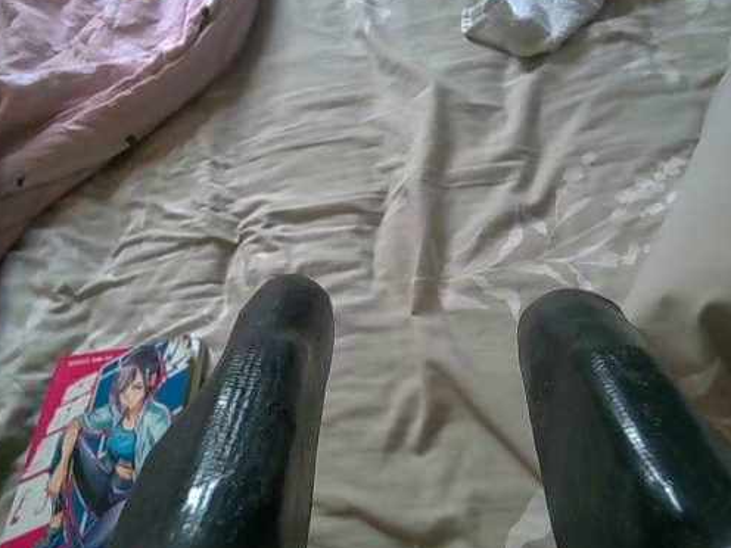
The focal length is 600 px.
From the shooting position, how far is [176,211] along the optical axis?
2.007 ft

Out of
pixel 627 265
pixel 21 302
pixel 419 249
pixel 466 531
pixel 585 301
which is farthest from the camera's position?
pixel 21 302

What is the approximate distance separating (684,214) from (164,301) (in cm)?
43.7

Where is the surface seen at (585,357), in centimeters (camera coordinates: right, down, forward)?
(2.8, 1.1, 7.5)

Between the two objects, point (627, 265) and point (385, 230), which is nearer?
point (627, 265)

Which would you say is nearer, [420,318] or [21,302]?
[420,318]

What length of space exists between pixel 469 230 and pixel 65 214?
1.446 ft

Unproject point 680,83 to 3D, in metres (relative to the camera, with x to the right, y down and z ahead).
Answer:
(0.279, -0.170, 0.520)

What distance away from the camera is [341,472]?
423 mm

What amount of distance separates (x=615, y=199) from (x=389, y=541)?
31.6 centimetres

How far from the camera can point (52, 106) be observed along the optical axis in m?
0.648

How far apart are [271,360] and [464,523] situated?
35.6 centimetres

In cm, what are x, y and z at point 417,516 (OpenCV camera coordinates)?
(3.5, 16.3, 39.3)

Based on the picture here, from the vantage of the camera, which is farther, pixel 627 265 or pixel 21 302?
pixel 21 302

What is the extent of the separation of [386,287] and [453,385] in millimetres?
106

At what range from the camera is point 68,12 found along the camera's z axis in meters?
0.821

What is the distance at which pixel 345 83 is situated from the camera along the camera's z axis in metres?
0.637

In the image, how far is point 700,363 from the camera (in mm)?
324

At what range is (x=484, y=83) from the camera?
583 mm

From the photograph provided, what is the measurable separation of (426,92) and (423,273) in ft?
0.665

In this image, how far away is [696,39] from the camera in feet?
1.762

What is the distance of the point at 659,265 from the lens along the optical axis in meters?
0.356

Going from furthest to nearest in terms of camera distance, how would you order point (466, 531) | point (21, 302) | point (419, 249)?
1. point (21, 302)
2. point (419, 249)
3. point (466, 531)
